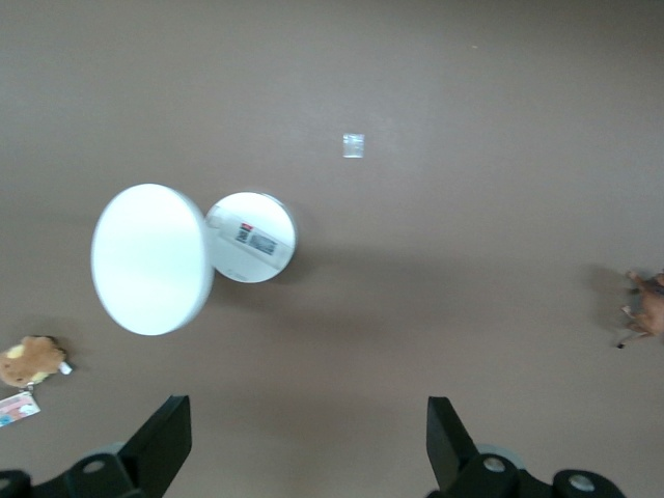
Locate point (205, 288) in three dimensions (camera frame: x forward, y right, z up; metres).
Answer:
(0.299, -0.096, -0.026)

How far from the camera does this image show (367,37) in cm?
49.9

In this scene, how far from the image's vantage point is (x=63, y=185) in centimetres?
53.7

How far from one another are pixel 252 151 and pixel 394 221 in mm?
209

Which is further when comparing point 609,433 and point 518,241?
point 609,433

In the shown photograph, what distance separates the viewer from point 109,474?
0.331ft

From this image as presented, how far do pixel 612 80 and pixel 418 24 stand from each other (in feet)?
0.84

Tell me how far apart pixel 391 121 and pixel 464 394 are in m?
0.40

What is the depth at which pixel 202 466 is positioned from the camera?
23.96 inches

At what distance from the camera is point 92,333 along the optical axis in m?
0.57

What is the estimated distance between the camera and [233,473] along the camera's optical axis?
61.0cm

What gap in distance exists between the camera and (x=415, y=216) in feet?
1.76

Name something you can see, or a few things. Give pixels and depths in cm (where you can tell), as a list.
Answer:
- lion statue (649, 307)
- brown plush (31, 361): 54.5 cm

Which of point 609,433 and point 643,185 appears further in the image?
point 609,433

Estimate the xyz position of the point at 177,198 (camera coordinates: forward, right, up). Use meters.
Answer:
(0.295, -0.116, 0.040)

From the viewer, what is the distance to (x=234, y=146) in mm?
525

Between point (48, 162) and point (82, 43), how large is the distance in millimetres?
160
